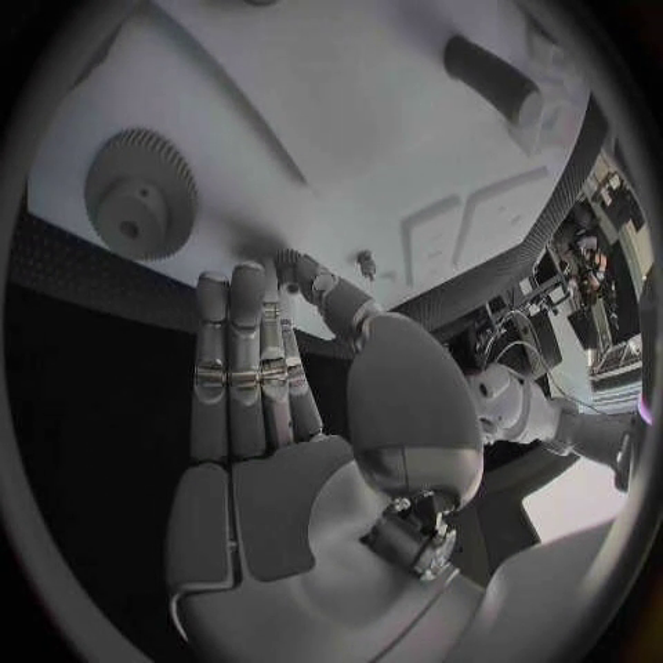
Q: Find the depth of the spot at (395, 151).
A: Looks like 0.072m.
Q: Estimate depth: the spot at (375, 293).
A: I'd estimate 0.227m.
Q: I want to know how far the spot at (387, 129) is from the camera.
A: It's roughly 0.061m from the lens.
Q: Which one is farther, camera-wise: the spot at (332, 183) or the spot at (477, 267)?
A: My answer is the spot at (477, 267).
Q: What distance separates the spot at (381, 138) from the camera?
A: 0.065m, roughly.
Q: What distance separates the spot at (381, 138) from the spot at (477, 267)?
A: That's roughly 0.285m.
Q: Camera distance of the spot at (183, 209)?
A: 0.066m.
